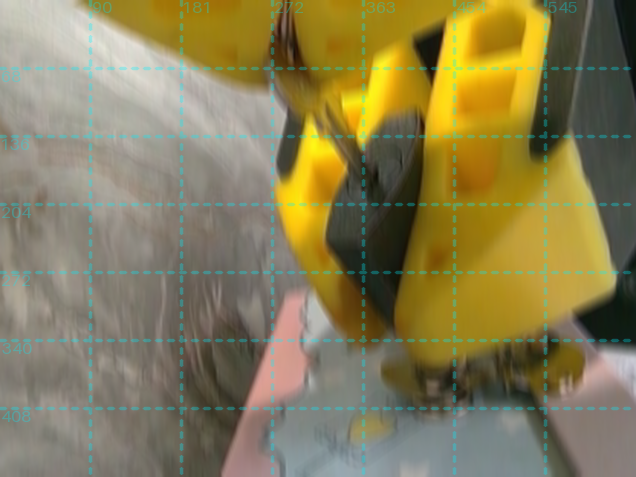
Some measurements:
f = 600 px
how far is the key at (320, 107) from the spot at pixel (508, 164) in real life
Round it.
around 1 inch
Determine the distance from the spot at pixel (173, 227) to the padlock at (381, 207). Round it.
around 3 inches
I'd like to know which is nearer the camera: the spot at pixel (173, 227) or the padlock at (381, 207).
the padlock at (381, 207)
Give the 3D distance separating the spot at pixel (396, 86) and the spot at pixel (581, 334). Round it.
around 2 inches
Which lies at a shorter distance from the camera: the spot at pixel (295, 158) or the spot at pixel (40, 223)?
the spot at pixel (40, 223)
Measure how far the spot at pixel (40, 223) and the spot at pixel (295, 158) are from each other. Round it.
around 2 inches
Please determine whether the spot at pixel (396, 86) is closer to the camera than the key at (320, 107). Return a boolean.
false
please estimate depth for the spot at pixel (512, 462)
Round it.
around 4 inches
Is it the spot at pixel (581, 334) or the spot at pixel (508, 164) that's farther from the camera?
the spot at pixel (581, 334)
